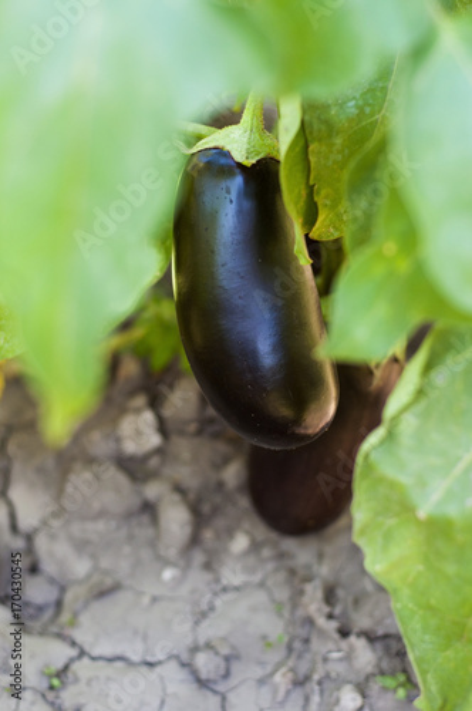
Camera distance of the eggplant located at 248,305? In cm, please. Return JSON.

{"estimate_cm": 65.4}

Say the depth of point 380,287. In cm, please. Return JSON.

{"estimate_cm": 45.9}

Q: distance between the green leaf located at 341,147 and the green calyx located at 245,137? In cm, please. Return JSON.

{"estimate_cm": 8.3}

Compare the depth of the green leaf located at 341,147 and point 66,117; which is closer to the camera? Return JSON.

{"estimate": "point 66,117"}

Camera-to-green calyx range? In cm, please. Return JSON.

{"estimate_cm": 66.8}

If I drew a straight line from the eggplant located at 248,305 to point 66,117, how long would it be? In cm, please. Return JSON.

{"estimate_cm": 24.1}

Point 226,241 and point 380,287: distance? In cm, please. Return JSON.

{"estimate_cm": 20.1}

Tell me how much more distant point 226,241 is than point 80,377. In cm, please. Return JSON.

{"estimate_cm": 24.9}

